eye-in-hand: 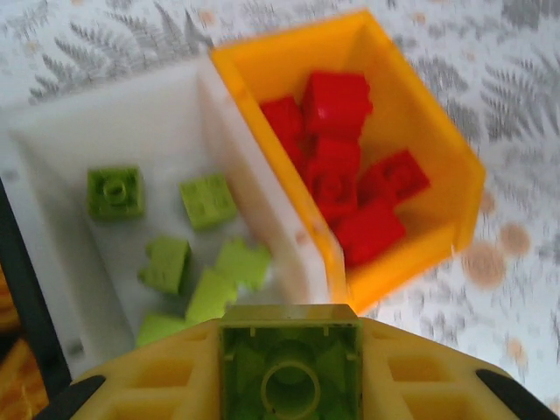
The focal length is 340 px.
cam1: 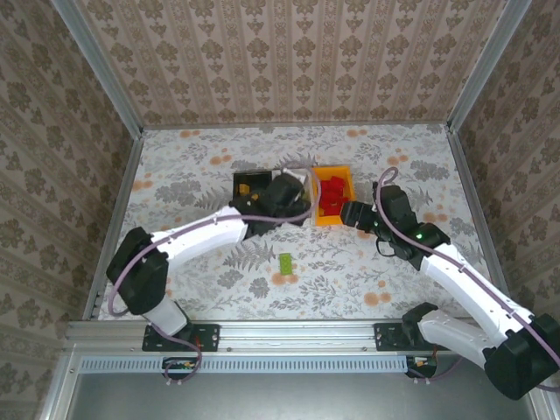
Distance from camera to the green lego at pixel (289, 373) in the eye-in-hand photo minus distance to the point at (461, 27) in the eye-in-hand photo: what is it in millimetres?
Approximately -283 mm.

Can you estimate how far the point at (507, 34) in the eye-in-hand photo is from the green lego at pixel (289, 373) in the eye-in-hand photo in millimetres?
Approximately 444 mm.

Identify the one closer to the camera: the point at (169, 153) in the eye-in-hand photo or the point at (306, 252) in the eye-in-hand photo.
The point at (306, 252) in the eye-in-hand photo.

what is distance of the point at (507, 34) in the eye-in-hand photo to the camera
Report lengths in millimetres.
Approximately 369 mm.

